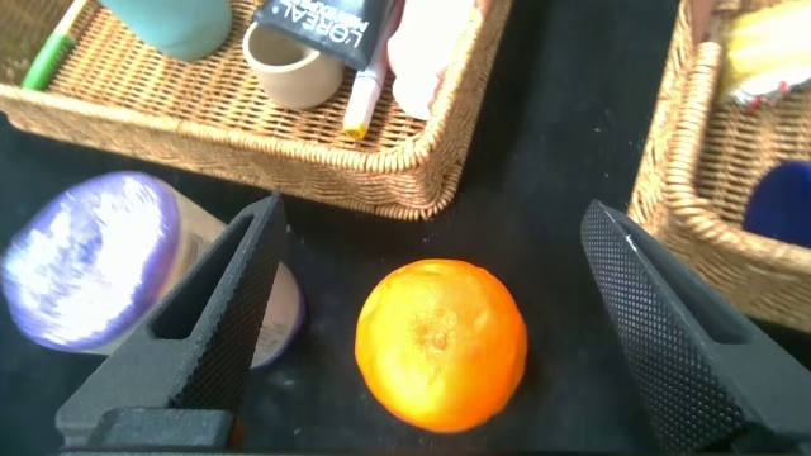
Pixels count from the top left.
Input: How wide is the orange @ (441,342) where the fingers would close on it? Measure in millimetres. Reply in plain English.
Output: The estimated width of the orange @ (441,342) is 68 millimetres.
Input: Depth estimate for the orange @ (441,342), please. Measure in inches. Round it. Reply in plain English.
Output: From where the picture was taken, the orange @ (441,342) is about 6 inches away.
